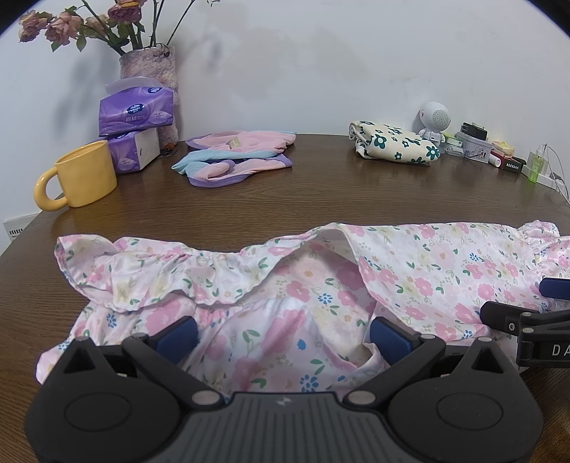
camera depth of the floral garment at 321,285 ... 184 mm.
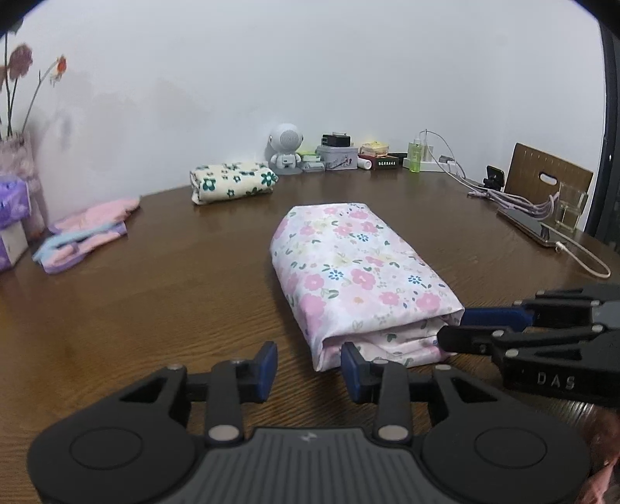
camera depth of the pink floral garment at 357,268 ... 188 mm.
